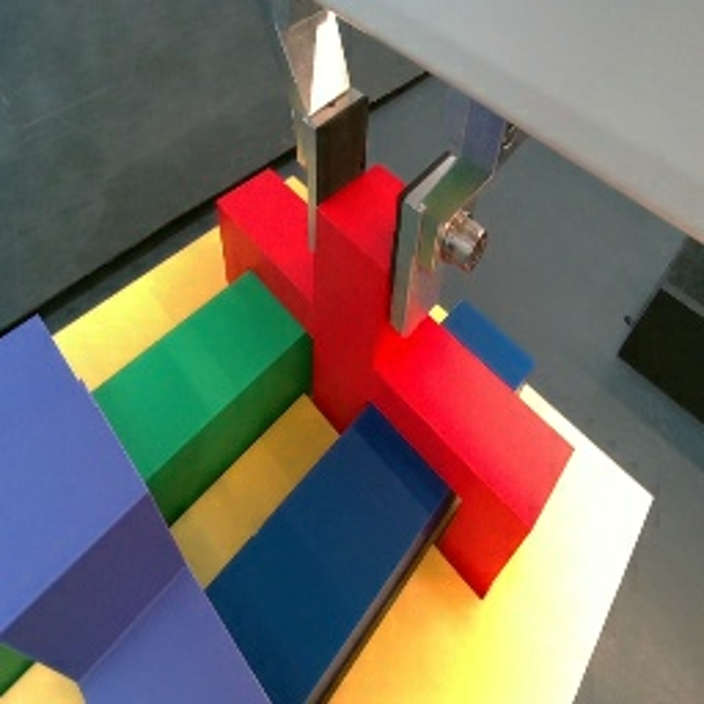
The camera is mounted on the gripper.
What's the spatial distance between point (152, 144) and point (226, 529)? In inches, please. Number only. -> 9.3
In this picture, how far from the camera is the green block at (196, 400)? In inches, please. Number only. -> 6.1
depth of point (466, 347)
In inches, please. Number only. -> 6.9
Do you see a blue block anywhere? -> yes
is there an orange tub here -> no
